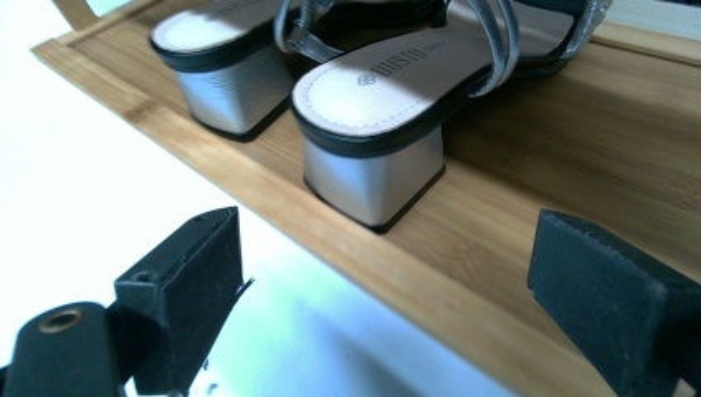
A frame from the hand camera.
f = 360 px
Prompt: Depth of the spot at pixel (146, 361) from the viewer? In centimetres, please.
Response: 6.4 centimetres

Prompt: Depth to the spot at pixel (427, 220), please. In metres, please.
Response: 0.158 metres

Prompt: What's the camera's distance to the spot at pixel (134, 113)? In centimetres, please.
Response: 21.7 centimetres

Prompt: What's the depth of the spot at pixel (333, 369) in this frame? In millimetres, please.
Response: 129 millimetres

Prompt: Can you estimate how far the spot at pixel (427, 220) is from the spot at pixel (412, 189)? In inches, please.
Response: 0.6 inches

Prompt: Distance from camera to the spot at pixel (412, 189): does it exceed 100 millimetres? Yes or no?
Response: Yes

